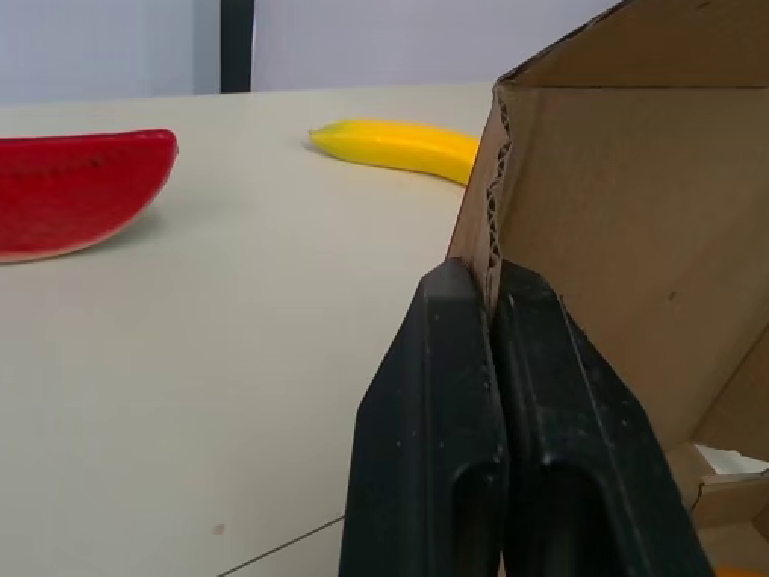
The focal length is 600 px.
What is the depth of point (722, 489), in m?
0.234
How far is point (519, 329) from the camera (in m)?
0.069
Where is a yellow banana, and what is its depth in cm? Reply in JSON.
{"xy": [392, 144], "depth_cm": 45.7}
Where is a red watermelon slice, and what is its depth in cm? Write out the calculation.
Position in the image: (41, 190)
Opposite edges: (54, 136), (59, 254)
Size in pixels = √((59 - 54)² + (254 - 136)²) = 118 px
Real size ≈ 6.2 cm
Depth = focal length × real size / size in pixels = 600 × 6.2 / 118 = 31.5 cm
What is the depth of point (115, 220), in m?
0.315
